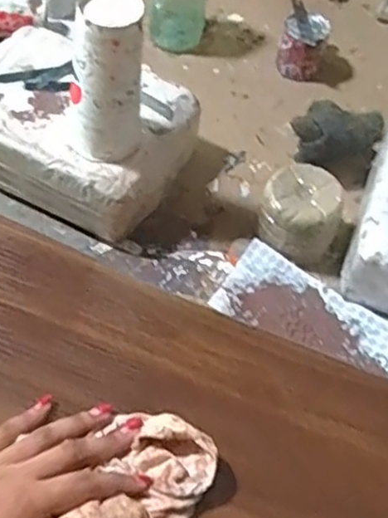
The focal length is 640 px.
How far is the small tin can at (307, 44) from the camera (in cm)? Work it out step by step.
Opposite edges: (312, 14), (292, 80)
Actual span: about 9.9 cm
Apparent span = sqrt((312 - 292)^2 + (80 - 14)^2) = 69 px
Distance from the camera = focal length * actual span / apparent span = 640 * 9.9 / 69 = 91.8 cm
